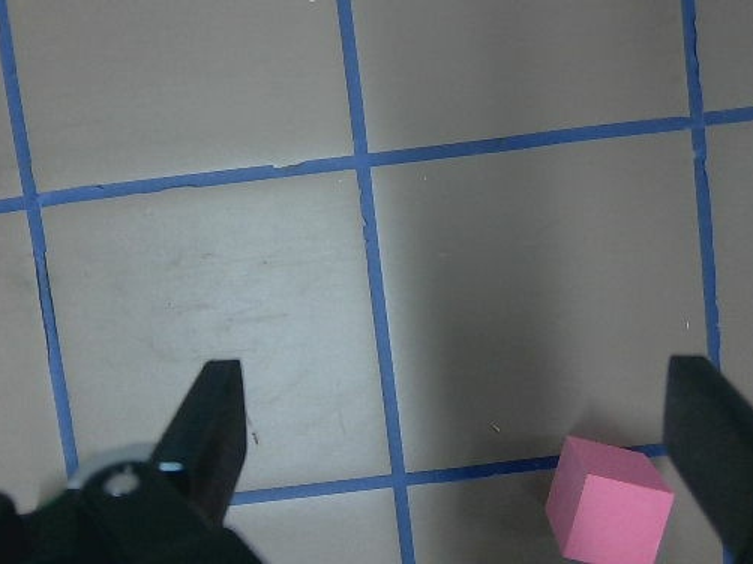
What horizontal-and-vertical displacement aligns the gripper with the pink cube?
Slide 11.6 cm right and 20.9 cm down.
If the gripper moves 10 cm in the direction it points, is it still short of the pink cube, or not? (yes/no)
yes
